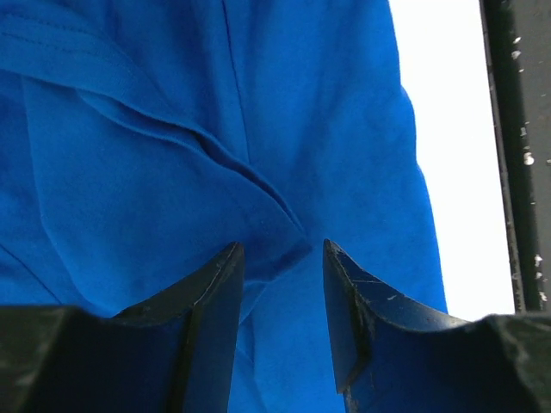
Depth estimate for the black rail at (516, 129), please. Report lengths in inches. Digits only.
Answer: 5.8
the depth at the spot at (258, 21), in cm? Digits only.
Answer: 12.3
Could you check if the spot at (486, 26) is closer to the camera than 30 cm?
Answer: Yes
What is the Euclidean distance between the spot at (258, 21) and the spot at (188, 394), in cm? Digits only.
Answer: 12.1
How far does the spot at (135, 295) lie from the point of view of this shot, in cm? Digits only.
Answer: 15.2
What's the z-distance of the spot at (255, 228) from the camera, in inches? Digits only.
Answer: 5.8
